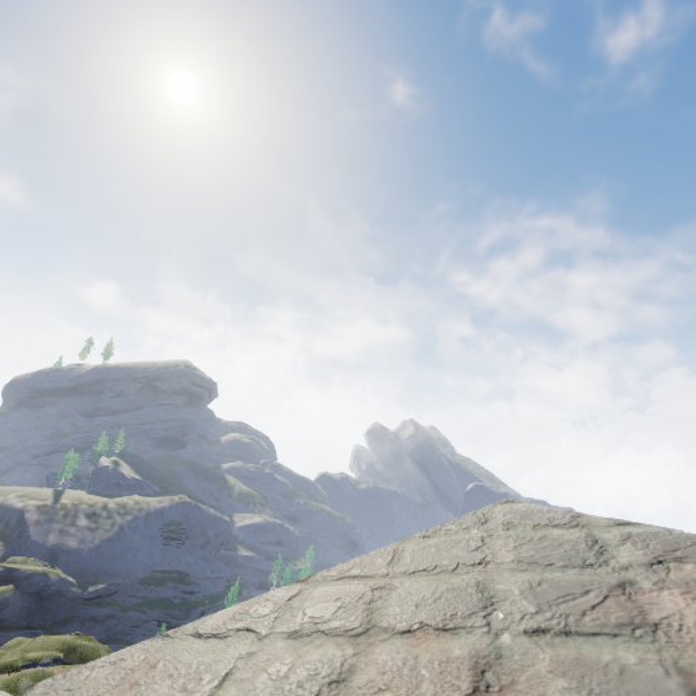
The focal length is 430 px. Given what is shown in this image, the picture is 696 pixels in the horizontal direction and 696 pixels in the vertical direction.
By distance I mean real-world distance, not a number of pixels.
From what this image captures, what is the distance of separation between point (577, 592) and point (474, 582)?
20 centimetres

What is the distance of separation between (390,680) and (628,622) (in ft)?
1.27

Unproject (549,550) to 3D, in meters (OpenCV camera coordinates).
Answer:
(0.46, 0.48, 0.95)

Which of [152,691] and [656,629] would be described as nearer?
[656,629]

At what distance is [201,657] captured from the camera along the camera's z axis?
792mm

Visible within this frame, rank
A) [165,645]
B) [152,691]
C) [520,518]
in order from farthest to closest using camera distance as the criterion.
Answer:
[520,518] > [165,645] > [152,691]

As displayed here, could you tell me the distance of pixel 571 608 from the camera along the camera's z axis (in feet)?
2.34

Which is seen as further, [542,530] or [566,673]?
[542,530]

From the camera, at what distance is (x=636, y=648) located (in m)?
0.59

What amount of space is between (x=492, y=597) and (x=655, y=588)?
0.28 m

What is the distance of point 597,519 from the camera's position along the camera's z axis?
42.0 inches

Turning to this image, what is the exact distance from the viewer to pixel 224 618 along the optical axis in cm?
93

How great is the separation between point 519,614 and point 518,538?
0.35 meters

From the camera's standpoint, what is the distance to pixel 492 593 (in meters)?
0.81

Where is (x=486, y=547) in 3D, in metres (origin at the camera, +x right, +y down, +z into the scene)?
(0.35, 0.51, 1.03)

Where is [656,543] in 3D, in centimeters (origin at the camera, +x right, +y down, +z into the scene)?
(66, 43, 88)

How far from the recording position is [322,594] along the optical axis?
0.95 m

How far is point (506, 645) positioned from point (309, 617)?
0.40 meters

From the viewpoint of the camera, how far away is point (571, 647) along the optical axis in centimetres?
62

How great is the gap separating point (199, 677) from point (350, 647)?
0.89ft

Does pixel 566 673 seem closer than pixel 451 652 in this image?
Yes

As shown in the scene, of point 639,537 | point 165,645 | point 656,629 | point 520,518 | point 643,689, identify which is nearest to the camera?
point 643,689

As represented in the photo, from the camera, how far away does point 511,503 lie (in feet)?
4.35
